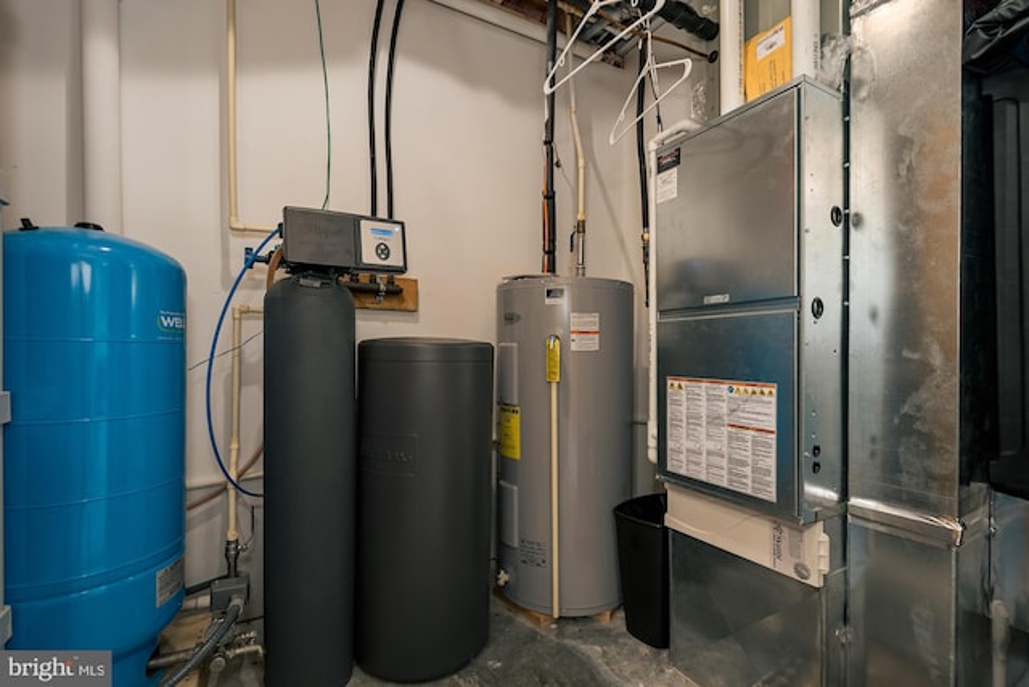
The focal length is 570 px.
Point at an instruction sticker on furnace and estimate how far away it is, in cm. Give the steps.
Location: (722, 433)
Edge pixels: (669, 377), (775, 497)
Span in pixels = sqrt((775 - 669)^2 + (497 - 377)^2) = 160 px
Actual span: about 43.7 cm
Distance from the camera = focal length * actual span / span in pixels = 570 * 43.7 / 160 = 155.7 cm
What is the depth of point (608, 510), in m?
2.039
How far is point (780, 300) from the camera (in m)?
1.412
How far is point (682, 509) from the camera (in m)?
1.723
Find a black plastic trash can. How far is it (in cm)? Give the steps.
Location: (643, 567)
Edge pixels: (639, 496), (651, 645)
Span in pixels = sqrt((651 - 639)^2 + (645 - 496)^2) = 149 px
Actual span: about 50.3 cm
Distance from the camera = focal length * actual span / span in pixels = 570 * 50.3 / 149 = 192.4 cm
